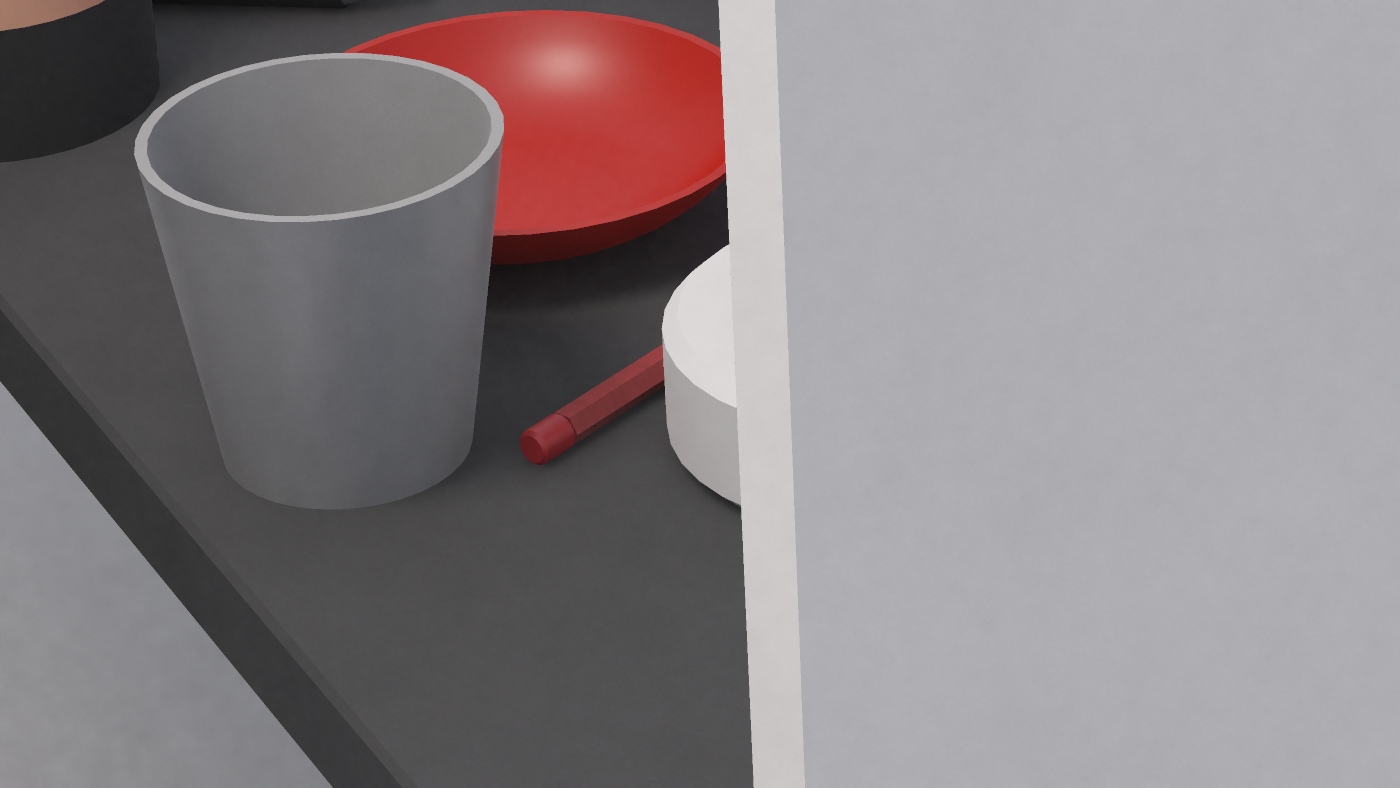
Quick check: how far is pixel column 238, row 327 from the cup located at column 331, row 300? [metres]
0.03 metres
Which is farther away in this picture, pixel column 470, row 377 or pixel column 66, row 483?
pixel column 66, row 483
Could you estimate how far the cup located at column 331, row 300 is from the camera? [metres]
1.15 metres
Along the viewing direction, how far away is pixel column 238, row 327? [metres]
1.16 metres
